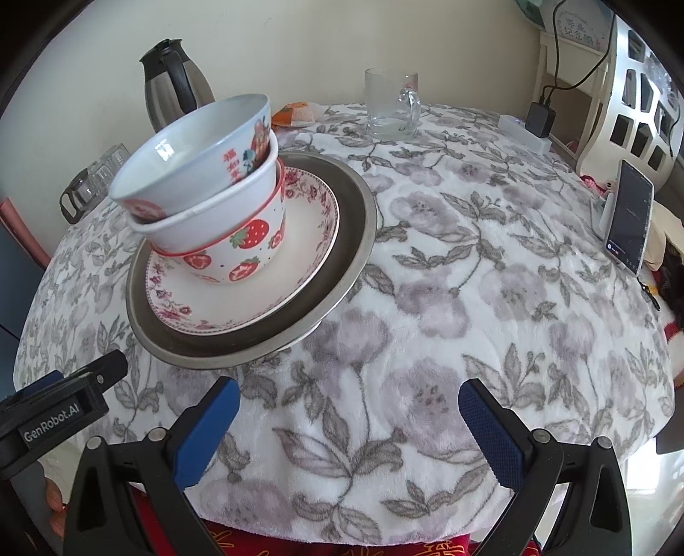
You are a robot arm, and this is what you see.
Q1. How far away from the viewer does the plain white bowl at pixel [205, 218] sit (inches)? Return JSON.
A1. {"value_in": 4.7}

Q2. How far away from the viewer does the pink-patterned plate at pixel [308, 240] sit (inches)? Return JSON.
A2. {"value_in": 8.3}

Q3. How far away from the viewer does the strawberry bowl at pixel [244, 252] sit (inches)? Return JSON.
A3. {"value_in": 6.3}

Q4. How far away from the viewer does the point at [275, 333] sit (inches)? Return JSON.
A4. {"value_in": 5.8}

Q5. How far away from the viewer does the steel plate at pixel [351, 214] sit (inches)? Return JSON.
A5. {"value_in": 7.5}

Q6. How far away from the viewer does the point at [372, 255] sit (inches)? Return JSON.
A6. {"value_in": 9.2}

